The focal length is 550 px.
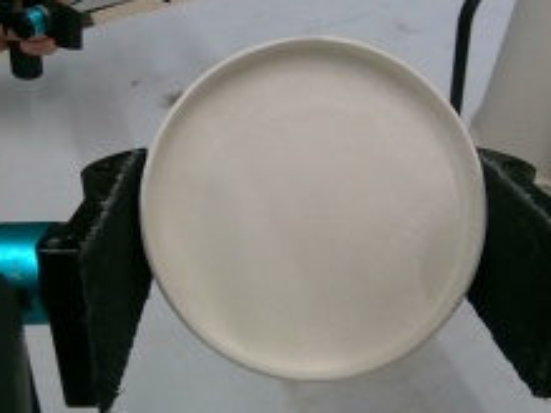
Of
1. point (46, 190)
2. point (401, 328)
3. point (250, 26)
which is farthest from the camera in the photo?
point (250, 26)

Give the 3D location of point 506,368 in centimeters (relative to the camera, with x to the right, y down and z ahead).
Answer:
(10.5, 7.4, 24.9)

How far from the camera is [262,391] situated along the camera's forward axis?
0.25 metres

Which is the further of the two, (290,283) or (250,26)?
(250,26)

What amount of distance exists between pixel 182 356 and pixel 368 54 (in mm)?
208

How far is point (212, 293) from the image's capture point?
0.10 metres

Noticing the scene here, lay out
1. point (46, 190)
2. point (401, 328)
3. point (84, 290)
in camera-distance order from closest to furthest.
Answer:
point (84, 290) < point (401, 328) < point (46, 190)

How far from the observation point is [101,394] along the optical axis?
3.22 inches

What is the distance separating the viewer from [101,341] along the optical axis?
3.23 inches

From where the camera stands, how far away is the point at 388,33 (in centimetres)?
48.1

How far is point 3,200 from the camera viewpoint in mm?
369

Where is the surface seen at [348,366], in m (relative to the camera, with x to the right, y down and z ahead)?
(0.013, 0.028, 0.095)

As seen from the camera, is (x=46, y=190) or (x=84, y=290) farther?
(x=46, y=190)

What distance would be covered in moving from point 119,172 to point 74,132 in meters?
0.35

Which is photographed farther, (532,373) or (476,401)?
(476,401)

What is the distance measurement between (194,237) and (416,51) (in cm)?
40.3

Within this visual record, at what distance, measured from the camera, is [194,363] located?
0.27 m

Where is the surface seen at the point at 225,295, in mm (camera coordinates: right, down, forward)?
(-9, 16, 97)

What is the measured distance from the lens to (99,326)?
0.264ft

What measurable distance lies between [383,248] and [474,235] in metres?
0.02

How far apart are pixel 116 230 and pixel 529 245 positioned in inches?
2.59

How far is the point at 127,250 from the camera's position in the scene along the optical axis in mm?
94

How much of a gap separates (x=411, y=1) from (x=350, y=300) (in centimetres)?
48.7
